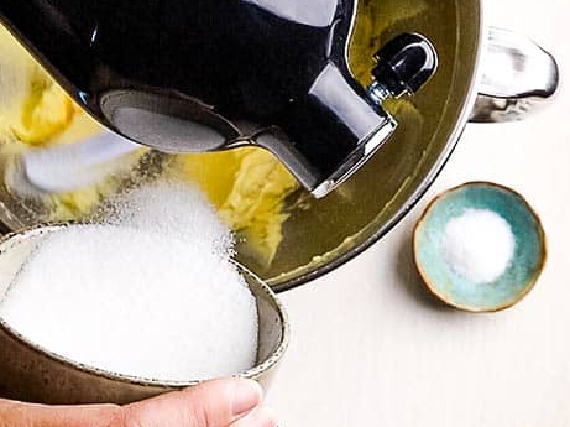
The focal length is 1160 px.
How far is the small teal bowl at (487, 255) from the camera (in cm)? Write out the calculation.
Endpoints: (411, 246), (547, 246)
Physical size ≈ 10.0 cm
Apparent size = 547 − 411 = 136 px
Distance = focal length × physical size ÷ apparent size = 1160 × 10.0 ÷ 136 = 85.3 cm
